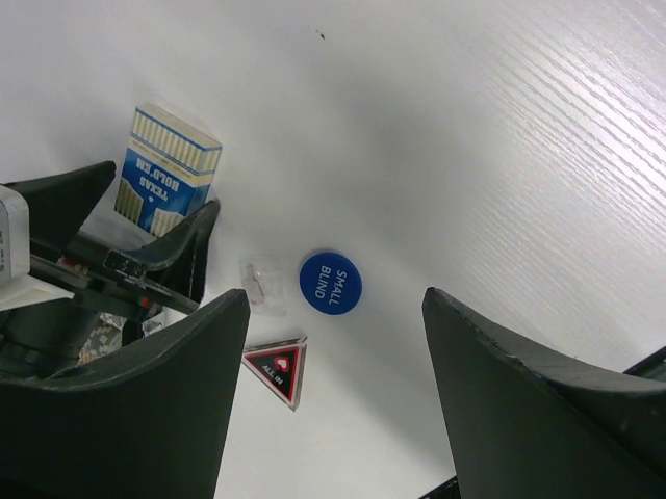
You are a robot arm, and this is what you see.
Prompt: In this picture, how far from the camera is the point at (450, 113)? Report lengths in centimeters.
Response: 24.1 centimetres.

Prompt: Please report the distance between the lens and the point at (36, 106). Report lengths in centimeters.
Response: 35.2 centimetres.

Prompt: I'm trying to figure out if the point at (331, 443) or the point at (165, 246) is closer to the camera. Which?
Response: The point at (165, 246).

Prompt: Say whether the point at (446, 176) sits closer to the lens than the point at (91, 343) does.
Response: Yes.

Prompt: Camera distance of the point at (501, 222)? Report lengths in centimeters.
Response: 25.0 centimetres.

